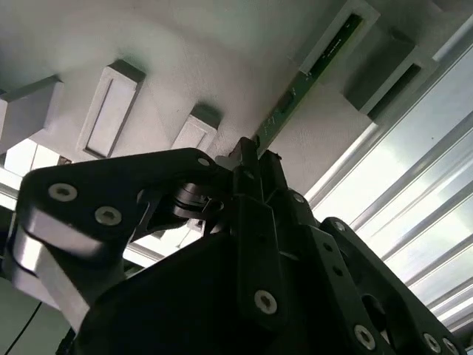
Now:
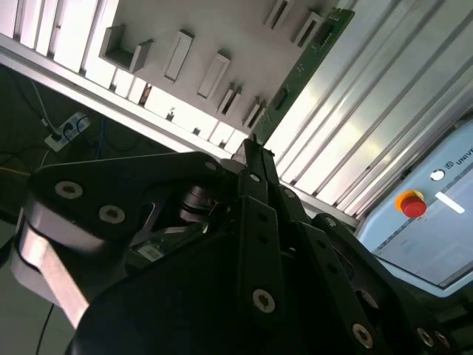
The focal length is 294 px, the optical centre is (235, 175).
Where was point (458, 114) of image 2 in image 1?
out of view
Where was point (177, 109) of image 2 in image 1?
hidden
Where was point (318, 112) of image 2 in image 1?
[376, 214]
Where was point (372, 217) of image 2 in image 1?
out of view
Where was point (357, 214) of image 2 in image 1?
hidden
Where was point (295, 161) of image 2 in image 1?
hidden
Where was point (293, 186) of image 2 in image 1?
hidden
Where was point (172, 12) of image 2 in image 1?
[93, 24]
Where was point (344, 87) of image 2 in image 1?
[431, 177]
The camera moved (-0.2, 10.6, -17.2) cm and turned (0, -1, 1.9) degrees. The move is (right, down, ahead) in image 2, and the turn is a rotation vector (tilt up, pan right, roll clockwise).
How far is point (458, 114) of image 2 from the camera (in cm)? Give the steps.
Same point in image 1: out of view, so can't triangulate
Depth ≈ 37.3 cm
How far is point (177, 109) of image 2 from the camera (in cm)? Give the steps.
Same point in image 1: hidden, so can't triangulate
Depth ≈ 38.5 cm
